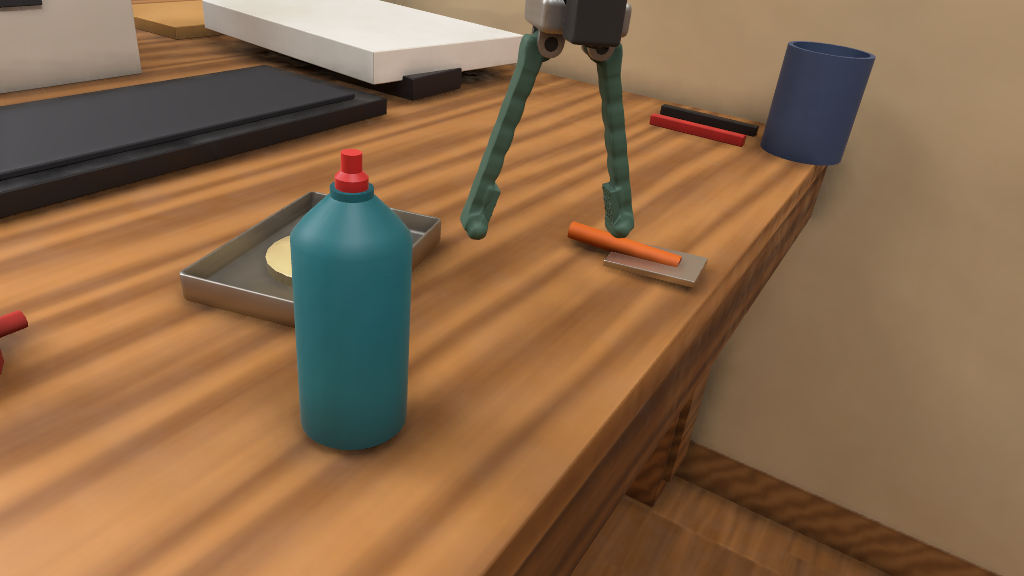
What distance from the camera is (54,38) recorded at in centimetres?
90.2

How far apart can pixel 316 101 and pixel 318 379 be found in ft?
1.922

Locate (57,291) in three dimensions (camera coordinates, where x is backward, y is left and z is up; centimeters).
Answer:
(-49.9, 32.0, -0.2)

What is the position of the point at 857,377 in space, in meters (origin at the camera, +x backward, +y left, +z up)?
(-1.195, -0.583, -0.151)

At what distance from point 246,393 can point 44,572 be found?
0.454 feet

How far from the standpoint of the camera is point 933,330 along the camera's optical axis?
1105mm

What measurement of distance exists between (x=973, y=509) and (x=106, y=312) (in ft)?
4.264

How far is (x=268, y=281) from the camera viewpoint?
53.2 centimetres

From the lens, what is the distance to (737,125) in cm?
105.0

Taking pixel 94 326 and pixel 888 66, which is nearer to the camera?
pixel 94 326

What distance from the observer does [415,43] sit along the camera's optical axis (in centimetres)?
103.6

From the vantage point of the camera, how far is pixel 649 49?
1.175 metres

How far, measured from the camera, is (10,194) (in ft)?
1.900

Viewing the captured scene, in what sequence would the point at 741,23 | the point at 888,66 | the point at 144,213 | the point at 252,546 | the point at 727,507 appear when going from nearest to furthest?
1. the point at 252,546
2. the point at 144,213
3. the point at 888,66
4. the point at 741,23
5. the point at 727,507

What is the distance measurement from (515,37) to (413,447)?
929 millimetres

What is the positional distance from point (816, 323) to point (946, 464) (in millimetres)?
310

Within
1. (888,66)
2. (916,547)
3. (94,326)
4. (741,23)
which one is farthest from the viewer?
(916,547)

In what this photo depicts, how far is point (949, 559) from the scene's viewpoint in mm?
1226

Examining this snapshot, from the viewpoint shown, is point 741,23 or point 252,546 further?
point 741,23

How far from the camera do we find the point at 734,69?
1.116m

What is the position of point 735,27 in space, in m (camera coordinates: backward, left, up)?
(-1.093, -0.345, 0.402)

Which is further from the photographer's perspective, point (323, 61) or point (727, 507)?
point (727, 507)

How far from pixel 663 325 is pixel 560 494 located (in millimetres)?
191
